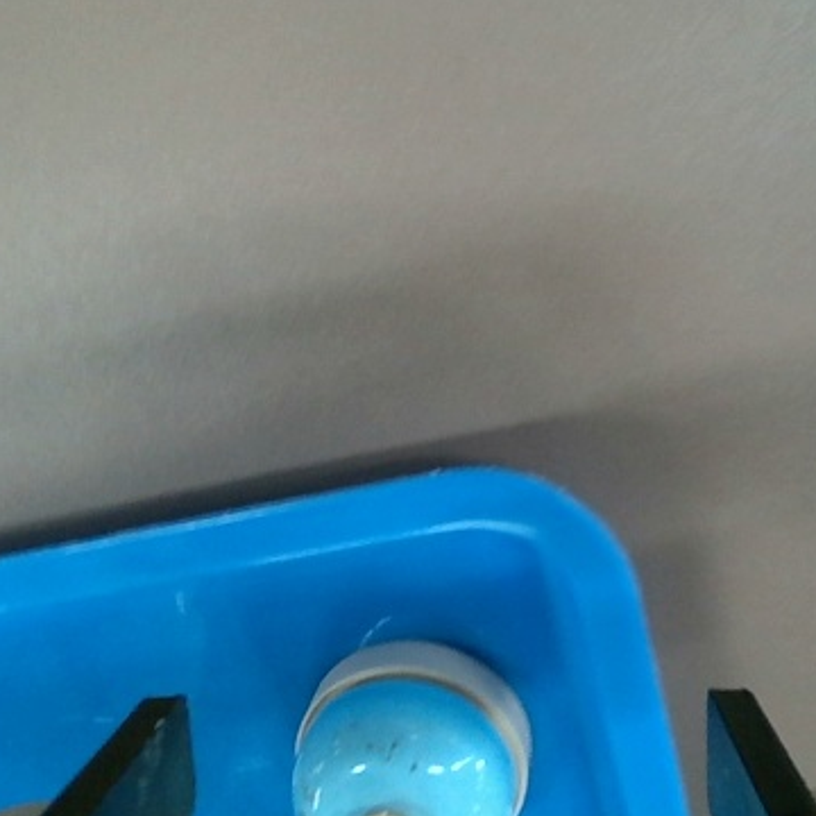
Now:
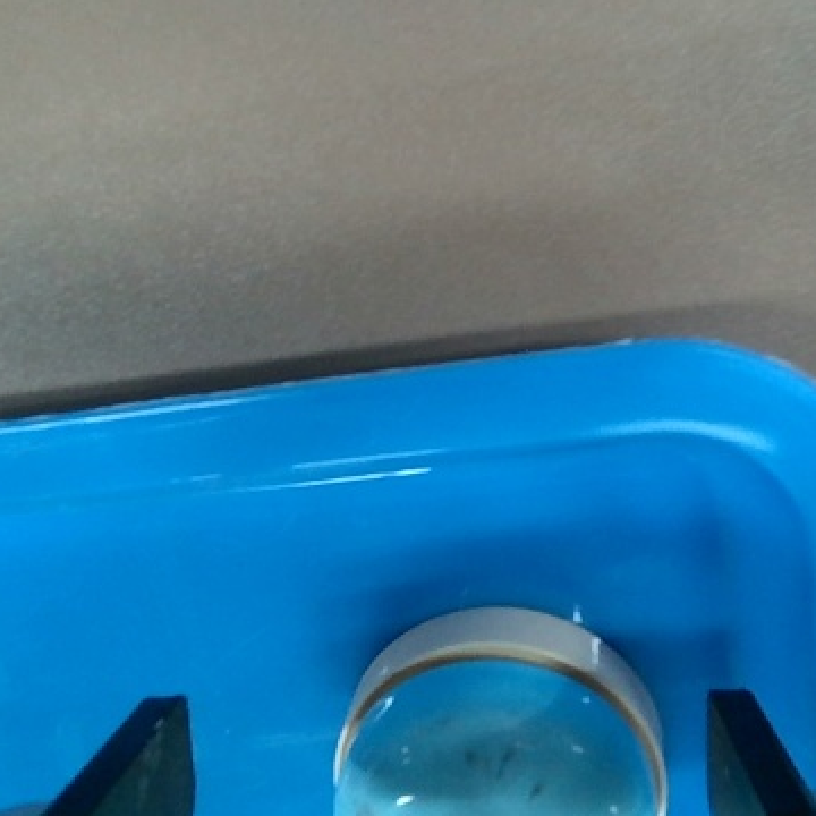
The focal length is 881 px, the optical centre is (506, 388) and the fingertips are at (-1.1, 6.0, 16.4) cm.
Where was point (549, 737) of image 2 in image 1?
[425, 731]
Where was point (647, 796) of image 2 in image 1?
[506, 768]
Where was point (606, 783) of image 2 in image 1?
[471, 759]
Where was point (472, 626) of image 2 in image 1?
[379, 655]
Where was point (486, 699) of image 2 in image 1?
[383, 707]
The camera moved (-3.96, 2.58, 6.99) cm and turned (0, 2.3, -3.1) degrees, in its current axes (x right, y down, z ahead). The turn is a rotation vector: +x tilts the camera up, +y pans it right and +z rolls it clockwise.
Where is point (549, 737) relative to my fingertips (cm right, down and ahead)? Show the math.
In image 1: (425, 731)
Lens distortion: small
Without the rotation = (425, 731) rotated by (0, -2.3, 3.1) degrees = (371, 727)
Parallax in x = 371 - 549 = -178 px
Pixels from centre = 371 - 506 = -135 px
Depth = (focal length * move right - pixels from centre * move ahead) / parallax = (881 * (-3.96) - (-135) * 6.99) / (-178) = (-3488.76 - (-943.65)) / (-178) = -2545.11 / (-178) = 14.3 cm
Right of the camera = (x - centre x) * depth / focal length = (549 - 506) * 14.3 / 881 = 0.7 cm
Down from the camera = (y - centre y) * depth / focal length = (737 - 388) * 14.3 / 881 = 5.7 cm
Offset = (right, down, depth) - fingertips = (0.7, 5.7, 14.3) - (-1.1, 6.0, 16.4) = (1.8, -0.3, -2.1) cm
Between the fingers? yes
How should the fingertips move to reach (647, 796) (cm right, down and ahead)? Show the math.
In image 1: (506, 768)
Lens distortion: small
Without the rotation = (506, 768) rotated by (0, -2.3, 3.1) degrees = (450, 767)
Parallax in x = 450 - 647 = -197 px
Pixels from centre = 450 - 506 = -56 px
Depth = (focal length * move right - pixels from centre * move ahead) / parallax = (881 * (-3.96) - (-56) * 6.99) / (-197) = (-3488.76 - (-391.44)) / (-197) = -3097.32 / (-197) = 15.7 cm
Right of the camera = (x - centre x) * depth / focal length = (647 - 506) * 15.7 / 881 = 2.5 cm
Down from the camera = (y - centre y) * depth / focal length = (796 - 388) * 15.7 / 881 = 7.3 cm
Offset = (right, down, depth) - fingertips = (2.5, 7.3, 15.7) - (-1.1, 6.0, 16.4) = (3.6, 1.3, -0.7) cm
Between the fingers? maybe
